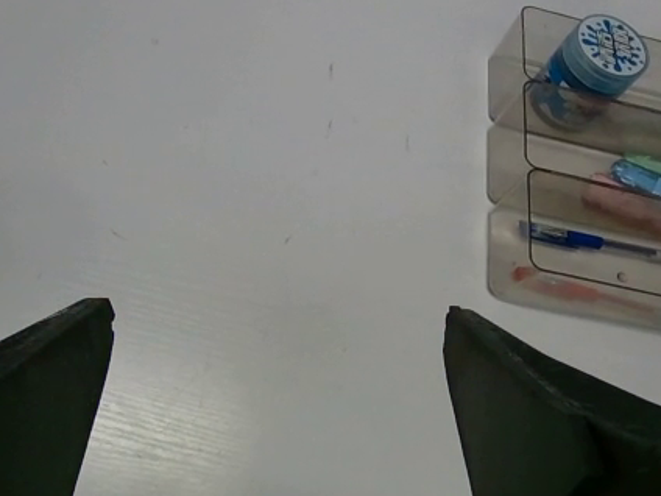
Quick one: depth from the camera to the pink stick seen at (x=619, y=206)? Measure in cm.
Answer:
46.6 centimeters
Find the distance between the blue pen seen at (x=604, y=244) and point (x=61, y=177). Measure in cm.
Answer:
41.3 centimeters
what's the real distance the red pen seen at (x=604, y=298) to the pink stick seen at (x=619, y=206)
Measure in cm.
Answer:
7.2 centimeters
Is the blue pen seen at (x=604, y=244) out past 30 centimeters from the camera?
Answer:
yes
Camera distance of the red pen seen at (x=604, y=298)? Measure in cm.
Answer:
44.9 centimeters
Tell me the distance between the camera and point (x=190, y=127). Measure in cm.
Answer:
45.4 centimeters
